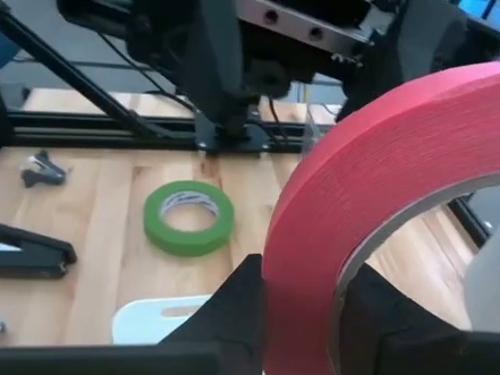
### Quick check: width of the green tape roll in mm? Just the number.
116

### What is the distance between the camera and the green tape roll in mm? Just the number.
461

